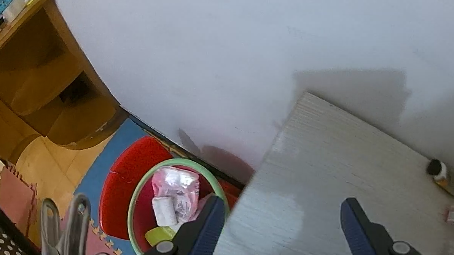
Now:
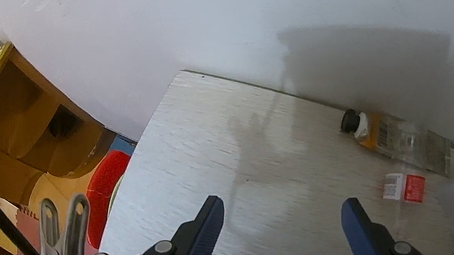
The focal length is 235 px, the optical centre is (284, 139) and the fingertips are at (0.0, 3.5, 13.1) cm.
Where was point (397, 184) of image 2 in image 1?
out of view
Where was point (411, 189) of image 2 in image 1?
out of view
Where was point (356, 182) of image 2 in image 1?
[428, 207]
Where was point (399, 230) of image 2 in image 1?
[452, 247]
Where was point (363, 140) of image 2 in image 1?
[440, 181]
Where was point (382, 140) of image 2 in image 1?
[449, 182]
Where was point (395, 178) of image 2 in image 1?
out of view
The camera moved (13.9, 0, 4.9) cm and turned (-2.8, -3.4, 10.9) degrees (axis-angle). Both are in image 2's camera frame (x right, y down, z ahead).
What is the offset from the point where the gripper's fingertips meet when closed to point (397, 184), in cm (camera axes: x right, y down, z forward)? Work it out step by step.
Same point in image 1: out of view, so can't triangulate
Depth by eye: about 16.1 cm
Right of the camera: about 8.5 cm
Down from the camera: about 3.4 cm
From the fingertips = (right, down, depth) - fingertips = (8.5, 3.4, 16.1) - (0.0, 3.5, 13.1) = (8.5, -0.1, 3.0) cm
Would the fingertips close on that exact spot? no
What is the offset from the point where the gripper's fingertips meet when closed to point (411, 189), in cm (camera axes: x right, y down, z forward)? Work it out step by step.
Same point in image 1: out of view, so can't triangulate
Depth by eye: about 15.4 cm
Right of the camera: about 9.4 cm
Down from the camera: about 3.7 cm
From the fingertips = (right, down, depth) - fingertips = (9.4, 3.7, 15.4) - (0.0, 3.5, 13.1) = (9.4, 0.2, 2.3) cm
Would the fingertips close on that exact spot? no
